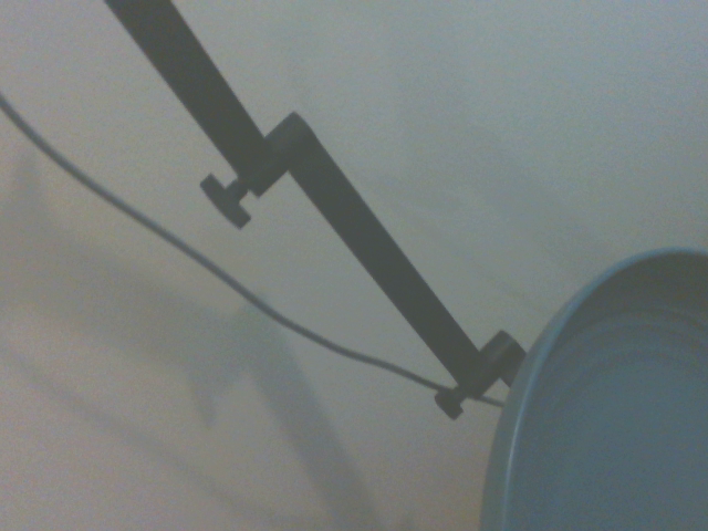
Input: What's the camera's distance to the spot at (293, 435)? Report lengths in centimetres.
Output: 65.0 centimetres
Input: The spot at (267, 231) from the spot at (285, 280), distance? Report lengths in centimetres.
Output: 5.3 centimetres
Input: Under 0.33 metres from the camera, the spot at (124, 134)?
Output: no
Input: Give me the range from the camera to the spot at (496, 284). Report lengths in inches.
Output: 27.9 inches
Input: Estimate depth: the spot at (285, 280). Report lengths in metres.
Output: 0.597 metres
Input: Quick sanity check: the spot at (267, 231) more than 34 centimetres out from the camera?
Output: yes
